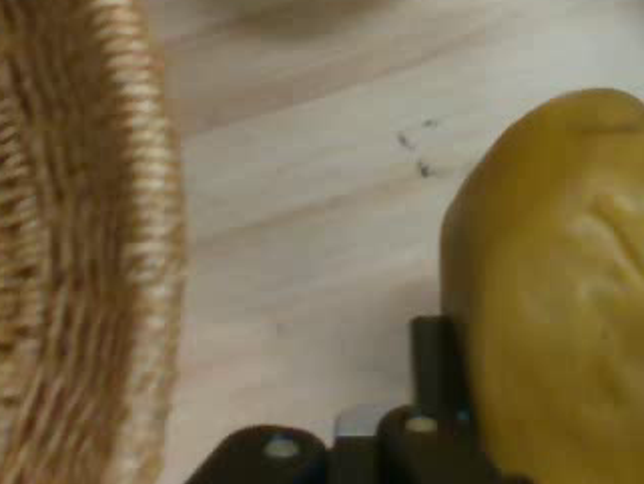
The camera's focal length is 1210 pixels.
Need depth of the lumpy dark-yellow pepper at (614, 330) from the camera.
Looks like 150 mm.

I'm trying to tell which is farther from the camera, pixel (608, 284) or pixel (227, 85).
Pixel (227, 85) is more distant.

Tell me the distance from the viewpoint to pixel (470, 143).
Around 281 mm.

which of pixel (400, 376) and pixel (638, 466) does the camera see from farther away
My answer is pixel (400, 376).

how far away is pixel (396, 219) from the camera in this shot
Roughly 282 mm.

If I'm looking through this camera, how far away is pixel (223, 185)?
Looks like 286 mm.

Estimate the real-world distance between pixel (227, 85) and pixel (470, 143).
That's roughly 59 mm.

